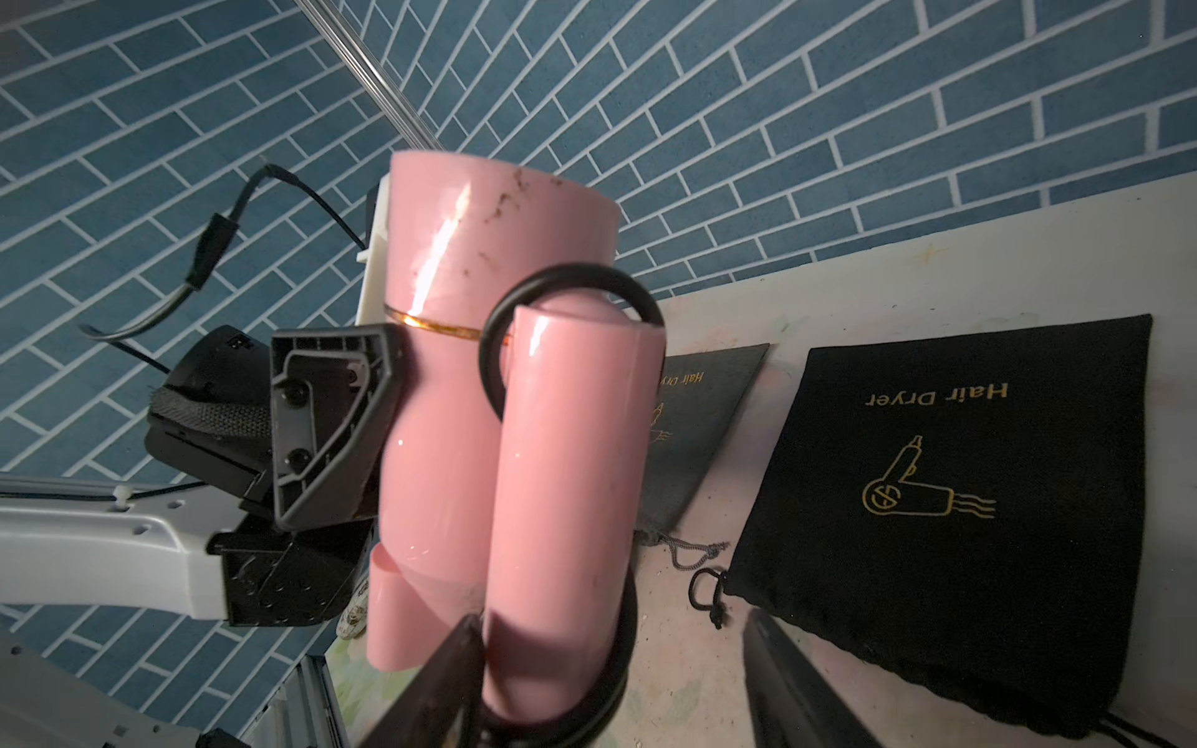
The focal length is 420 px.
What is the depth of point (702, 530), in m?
0.380
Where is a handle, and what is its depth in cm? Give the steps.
Pixel: (563, 485)
Endpoints: (495, 497), (636, 520)
Apparent span = √((636 - 495)² + (520 - 497)²) = 143 px
Real span ≈ 3.1 cm
Depth = focal length × real span / apparent span = 420 × 3.1 / 143 = 9.1 cm
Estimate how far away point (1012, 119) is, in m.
0.372
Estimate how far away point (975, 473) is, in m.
0.269
